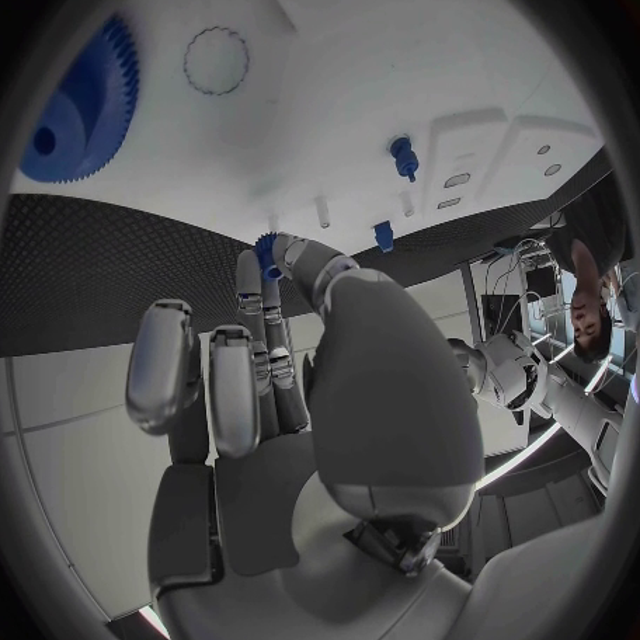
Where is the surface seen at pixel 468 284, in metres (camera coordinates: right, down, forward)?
(0.673, -0.132, 0.707)

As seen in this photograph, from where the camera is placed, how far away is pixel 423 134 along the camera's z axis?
8.7 centimetres

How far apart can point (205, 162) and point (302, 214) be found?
0.089m

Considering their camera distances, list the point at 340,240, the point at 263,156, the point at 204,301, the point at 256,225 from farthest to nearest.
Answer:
the point at 204,301, the point at 340,240, the point at 256,225, the point at 263,156

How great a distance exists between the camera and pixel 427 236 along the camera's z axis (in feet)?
0.923

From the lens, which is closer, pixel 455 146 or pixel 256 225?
pixel 455 146

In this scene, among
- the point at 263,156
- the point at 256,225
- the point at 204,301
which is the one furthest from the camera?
the point at 204,301

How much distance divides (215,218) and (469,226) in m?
0.372

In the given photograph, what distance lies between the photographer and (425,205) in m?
0.166

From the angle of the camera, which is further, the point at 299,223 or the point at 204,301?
the point at 204,301

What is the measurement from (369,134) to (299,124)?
42 millimetres

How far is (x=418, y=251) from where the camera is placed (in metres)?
0.373

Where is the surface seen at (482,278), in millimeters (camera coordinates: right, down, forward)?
(997, -207, 912)

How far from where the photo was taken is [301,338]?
1281mm

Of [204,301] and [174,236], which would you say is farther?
[204,301]

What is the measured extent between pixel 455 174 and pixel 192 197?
196 millimetres

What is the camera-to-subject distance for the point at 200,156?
72 millimetres

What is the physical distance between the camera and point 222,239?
15.8 centimetres

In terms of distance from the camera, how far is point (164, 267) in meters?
0.165

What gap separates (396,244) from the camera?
29.5 cm

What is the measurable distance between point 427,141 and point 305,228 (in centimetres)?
12.3

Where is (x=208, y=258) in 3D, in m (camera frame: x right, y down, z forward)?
(-0.124, -0.055, 0.185)

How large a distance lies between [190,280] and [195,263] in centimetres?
4.9
